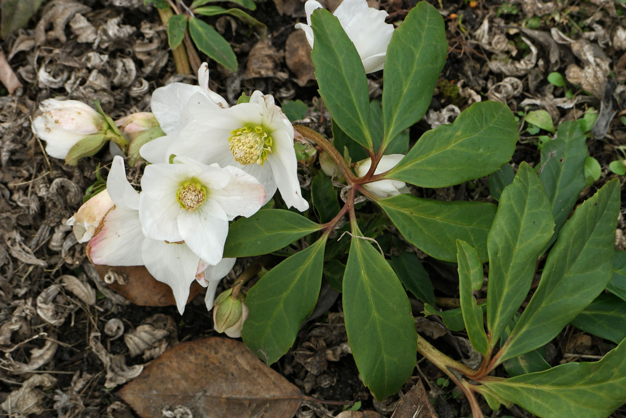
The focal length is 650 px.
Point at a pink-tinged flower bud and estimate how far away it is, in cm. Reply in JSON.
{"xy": [65, 125], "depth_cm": 34.9}
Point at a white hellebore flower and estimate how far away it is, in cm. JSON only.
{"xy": [240, 144], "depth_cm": 31.0}
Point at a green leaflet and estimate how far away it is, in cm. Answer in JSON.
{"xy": [516, 247], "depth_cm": 30.2}
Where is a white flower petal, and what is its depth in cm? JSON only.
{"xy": [286, 170], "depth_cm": 30.8}
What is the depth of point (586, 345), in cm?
37.7
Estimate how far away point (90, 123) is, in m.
0.352
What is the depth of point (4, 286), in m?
0.380
